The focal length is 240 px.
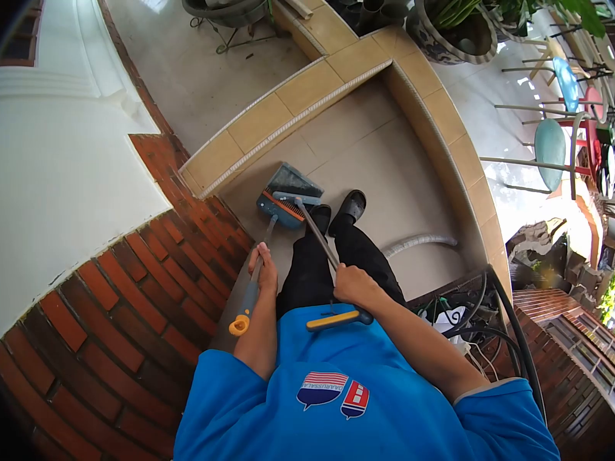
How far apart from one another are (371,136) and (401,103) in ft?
0.751

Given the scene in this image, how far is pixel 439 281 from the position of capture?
1.290 meters

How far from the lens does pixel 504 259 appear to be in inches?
41.86

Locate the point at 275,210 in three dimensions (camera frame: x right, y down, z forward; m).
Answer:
(-0.145, -0.089, 1.078)

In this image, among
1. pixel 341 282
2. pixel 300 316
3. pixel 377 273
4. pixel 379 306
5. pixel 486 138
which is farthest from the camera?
pixel 486 138

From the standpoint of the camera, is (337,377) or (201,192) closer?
(337,377)

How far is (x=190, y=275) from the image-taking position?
660 mm

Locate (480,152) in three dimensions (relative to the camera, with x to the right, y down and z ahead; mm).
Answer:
(1042, -467, 1096)

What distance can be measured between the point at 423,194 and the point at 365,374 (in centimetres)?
109.2

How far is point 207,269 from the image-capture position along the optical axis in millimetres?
750

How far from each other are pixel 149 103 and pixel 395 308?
134.9 cm

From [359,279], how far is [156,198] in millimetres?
722

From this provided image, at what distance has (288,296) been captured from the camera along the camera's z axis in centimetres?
56.6

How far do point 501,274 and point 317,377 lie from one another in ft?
4.715

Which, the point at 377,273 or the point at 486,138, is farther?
the point at 486,138

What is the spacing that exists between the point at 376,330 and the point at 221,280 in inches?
21.86

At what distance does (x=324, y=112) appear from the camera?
102.4cm

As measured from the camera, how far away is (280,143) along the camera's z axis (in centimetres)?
106.3

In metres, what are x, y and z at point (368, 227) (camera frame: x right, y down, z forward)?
(0.308, -0.014, 1.168)

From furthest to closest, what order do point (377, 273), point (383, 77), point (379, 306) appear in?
1. point (383, 77)
2. point (377, 273)
3. point (379, 306)

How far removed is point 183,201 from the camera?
85.6 cm

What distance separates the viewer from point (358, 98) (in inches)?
38.61

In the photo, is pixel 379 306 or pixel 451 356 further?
pixel 379 306
